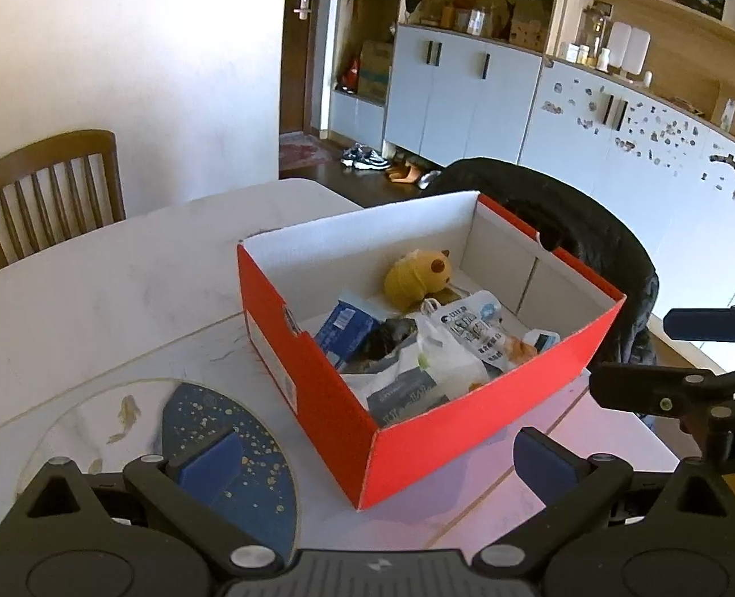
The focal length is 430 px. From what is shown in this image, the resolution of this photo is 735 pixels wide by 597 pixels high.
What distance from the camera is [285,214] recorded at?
599mm

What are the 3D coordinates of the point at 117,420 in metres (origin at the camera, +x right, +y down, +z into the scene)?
(-0.216, 0.100, 0.309)

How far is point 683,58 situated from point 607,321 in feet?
6.359

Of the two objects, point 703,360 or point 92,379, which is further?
point 703,360

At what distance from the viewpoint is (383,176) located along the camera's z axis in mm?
2663

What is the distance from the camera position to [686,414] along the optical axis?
110mm

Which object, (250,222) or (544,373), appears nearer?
(544,373)

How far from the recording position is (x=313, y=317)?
43.0cm

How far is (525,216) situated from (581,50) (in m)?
1.552

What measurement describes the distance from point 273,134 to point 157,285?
41.33 inches

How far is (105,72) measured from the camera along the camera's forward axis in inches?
34.11

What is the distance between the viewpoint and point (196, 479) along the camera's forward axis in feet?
0.317

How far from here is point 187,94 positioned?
3.505 feet

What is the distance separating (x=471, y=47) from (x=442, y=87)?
0.308 metres

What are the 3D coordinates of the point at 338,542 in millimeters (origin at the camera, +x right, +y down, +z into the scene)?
(-21, 166, 257)

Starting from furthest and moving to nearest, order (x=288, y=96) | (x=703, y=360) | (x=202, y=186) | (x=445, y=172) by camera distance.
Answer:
(x=288, y=96), (x=703, y=360), (x=202, y=186), (x=445, y=172)

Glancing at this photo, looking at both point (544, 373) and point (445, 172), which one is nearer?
point (544, 373)

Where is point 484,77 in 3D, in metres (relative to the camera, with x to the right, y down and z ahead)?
(0.591, -1.150, 1.925)

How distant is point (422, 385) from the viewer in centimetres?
25.4

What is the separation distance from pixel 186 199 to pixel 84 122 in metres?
0.437

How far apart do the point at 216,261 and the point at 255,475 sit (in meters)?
0.289

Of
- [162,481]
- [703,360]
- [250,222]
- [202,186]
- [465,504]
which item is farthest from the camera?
[703,360]

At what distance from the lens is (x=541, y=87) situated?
5.619 ft
